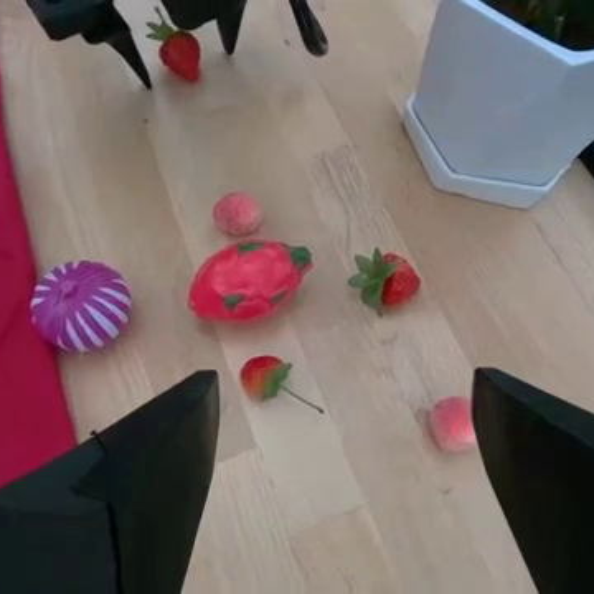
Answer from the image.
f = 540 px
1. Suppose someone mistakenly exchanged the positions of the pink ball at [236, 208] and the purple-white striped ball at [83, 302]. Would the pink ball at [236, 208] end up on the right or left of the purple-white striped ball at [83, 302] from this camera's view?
left
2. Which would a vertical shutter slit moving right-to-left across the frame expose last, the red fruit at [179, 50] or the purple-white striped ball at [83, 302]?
the purple-white striped ball
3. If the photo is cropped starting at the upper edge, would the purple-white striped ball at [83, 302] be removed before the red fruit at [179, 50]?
no
